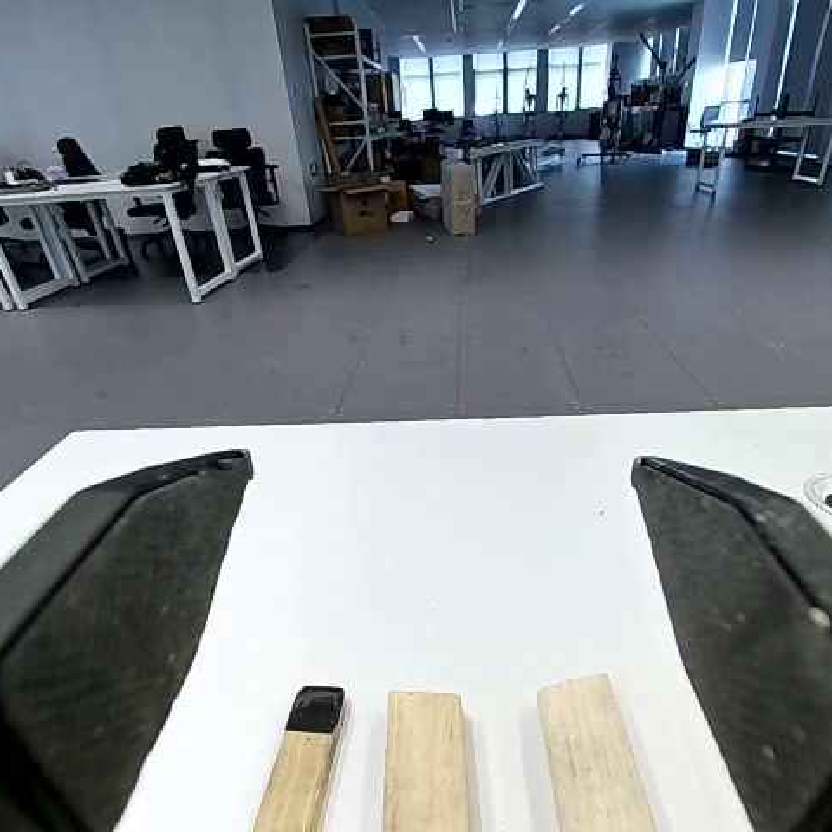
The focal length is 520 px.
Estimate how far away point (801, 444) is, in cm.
45.4
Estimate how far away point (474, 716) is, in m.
0.268
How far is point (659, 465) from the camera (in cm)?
8.9
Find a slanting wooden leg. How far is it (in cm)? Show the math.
Pixel: (595, 775)
Opposite edges: (550, 770), (631, 751)
Size in pixels = √((631 - 550)² + (770 - 751)²) = 83 px
Physical size ≈ 3.6 cm
Distance from the camera = focal length · physical size / size in pixels = 520 · 3.6 / 83 = 22.6 cm
